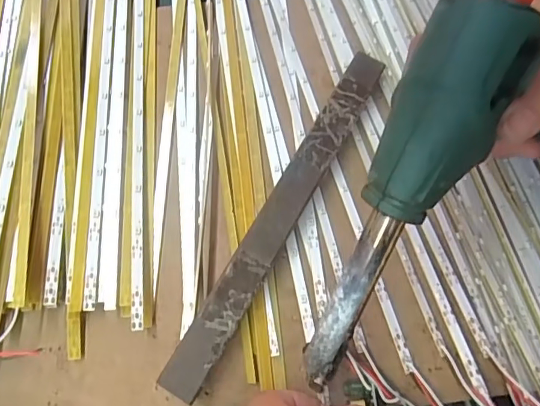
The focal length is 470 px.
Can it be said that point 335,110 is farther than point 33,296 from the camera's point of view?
Yes

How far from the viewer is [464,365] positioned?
0.811ft

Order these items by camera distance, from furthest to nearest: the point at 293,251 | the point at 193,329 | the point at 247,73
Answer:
the point at 247,73 > the point at 293,251 > the point at 193,329

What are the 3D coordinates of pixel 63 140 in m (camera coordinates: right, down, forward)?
(-0.121, -0.037, 0.270)

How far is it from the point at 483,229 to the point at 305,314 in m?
0.112

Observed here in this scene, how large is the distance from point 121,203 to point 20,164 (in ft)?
0.196

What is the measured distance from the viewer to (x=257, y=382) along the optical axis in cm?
24.7

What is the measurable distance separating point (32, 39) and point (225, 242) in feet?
0.569

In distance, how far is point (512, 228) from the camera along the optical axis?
0.281 meters

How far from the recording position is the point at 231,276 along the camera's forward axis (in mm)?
245

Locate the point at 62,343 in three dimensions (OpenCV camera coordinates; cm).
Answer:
(-11.0, 7.3, 25.1)

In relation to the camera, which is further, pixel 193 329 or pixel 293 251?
pixel 293 251

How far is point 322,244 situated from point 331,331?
64mm

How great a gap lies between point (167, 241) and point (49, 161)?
83 millimetres

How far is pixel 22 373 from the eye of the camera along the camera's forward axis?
0.804 feet

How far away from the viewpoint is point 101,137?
278 millimetres

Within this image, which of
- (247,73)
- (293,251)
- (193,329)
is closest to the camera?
(193,329)

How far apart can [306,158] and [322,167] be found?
0.010 m

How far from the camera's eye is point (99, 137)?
277mm

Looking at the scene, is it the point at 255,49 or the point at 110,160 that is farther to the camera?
the point at 255,49

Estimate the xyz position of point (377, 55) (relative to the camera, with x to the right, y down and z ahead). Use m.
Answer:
(0.068, -0.094, 0.298)

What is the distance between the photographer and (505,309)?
0.838 feet

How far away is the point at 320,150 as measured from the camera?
270 mm
